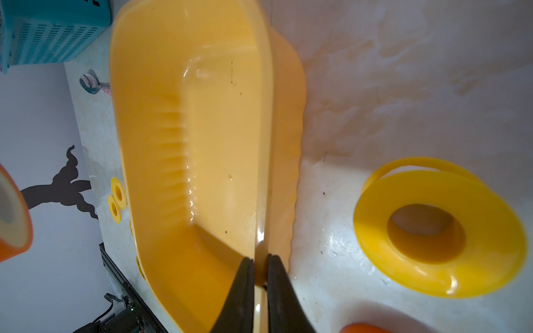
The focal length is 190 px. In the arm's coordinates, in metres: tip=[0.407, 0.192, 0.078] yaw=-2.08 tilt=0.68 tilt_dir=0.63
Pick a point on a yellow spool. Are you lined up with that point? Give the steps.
Yellow spool: pixel (437, 233)
Going straight down, the gripper lands at: (277, 253)
Offset right in the picture ≈ 0.071 m
Offset up in the picture ≈ 0.014 m
Picture right, in the arm's axes = (cos(yaw), sin(yaw)) = (cos(-2.08), sin(-2.08)) = (-0.487, -0.873)
Picture up, in the arm's axes = (-sin(yaw), cos(yaw)) = (0.873, -0.487)
Move = offset right * picture right + offset up * picture up = 0.071 * (-0.487, -0.873) + 0.014 * (0.873, -0.487) = (-0.022, -0.069) m
Target = tip + move = (0.407, 0.192) + (-0.022, -0.069) = (0.385, 0.123) m
Distance to move = sqrt((-0.022)^2 + (-0.069)^2) = 0.072 m
Lined up (within 0.02 m)? 0.072 >= 0.02, so no
